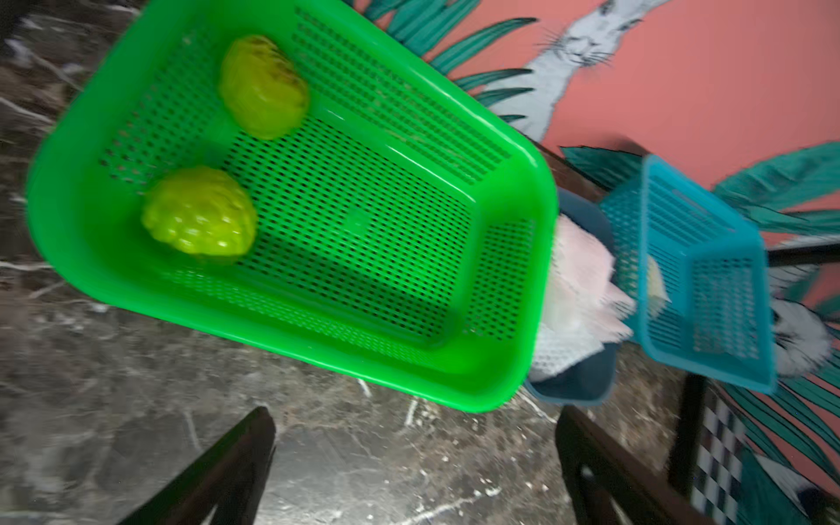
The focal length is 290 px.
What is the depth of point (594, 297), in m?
0.313
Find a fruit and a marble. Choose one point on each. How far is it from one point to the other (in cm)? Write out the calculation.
Fruit: pixel (264, 92), depth ≈ 23.9 cm
Marble: pixel (124, 390), depth ≈ 23.5 cm
Difference across the image ≈ 25.1 cm
Depth difference = 23.9 − 23.5 = 0.4 cm
Distance = √(difference across the image² + depth difference²) = √(25.1² + 0.4²) = 25.1 cm
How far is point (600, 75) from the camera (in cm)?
37.8
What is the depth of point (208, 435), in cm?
25.3
